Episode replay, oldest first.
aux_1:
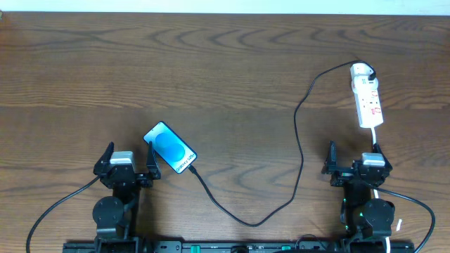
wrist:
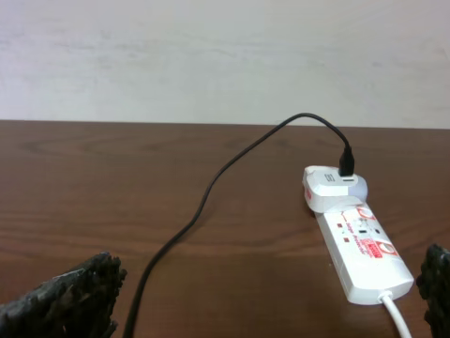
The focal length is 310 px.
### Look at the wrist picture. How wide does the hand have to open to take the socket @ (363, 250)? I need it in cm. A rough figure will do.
7 centimeters

